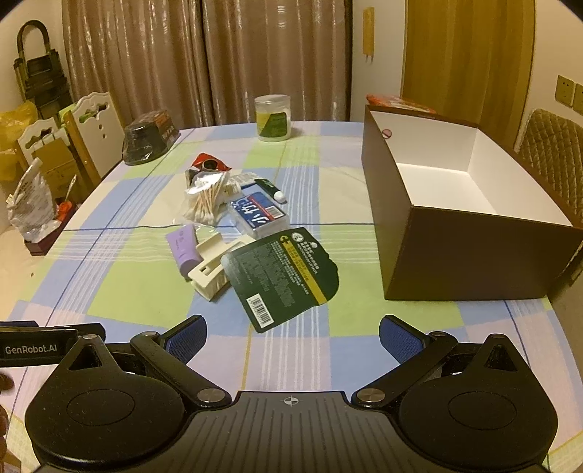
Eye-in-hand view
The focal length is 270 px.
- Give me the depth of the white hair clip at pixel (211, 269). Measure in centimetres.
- Approx. 28.8 centimetres
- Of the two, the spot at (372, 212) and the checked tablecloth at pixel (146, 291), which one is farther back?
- The spot at (372, 212)
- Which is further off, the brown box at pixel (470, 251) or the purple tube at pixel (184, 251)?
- The purple tube
